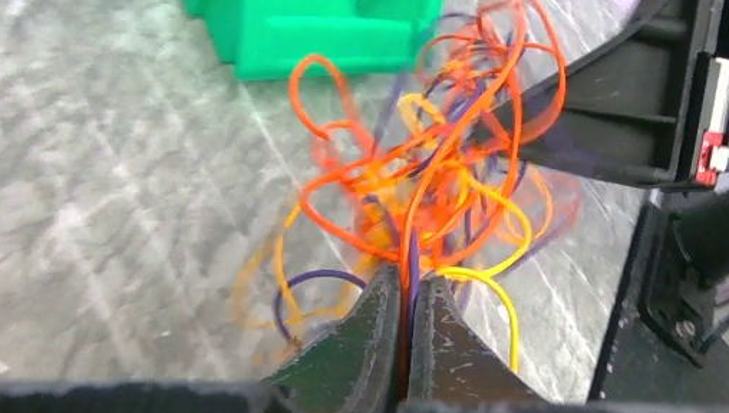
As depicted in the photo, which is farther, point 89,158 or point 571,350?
point 571,350

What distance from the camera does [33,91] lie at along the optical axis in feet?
0.88

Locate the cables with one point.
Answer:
(438, 168)

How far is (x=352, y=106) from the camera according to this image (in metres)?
0.36

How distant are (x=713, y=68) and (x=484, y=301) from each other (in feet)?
0.57

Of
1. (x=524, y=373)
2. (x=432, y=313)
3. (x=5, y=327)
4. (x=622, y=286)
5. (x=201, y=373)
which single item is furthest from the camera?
(x=622, y=286)

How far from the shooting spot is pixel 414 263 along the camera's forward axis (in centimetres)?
13.7

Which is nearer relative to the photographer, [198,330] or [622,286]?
[198,330]

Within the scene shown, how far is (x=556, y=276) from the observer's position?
38.4cm

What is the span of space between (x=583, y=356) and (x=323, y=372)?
1.053 feet

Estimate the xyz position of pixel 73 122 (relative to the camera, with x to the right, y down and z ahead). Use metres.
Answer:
(-0.118, -0.035, 0.270)

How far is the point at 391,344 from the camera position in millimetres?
97

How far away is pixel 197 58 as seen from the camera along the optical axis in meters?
0.32

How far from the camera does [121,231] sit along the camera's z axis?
0.26 metres

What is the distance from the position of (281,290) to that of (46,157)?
0.11 metres

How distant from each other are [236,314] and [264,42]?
12.2 cm

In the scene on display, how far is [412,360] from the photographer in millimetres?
92

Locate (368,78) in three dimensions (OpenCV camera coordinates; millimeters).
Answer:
(3, -77, 374)
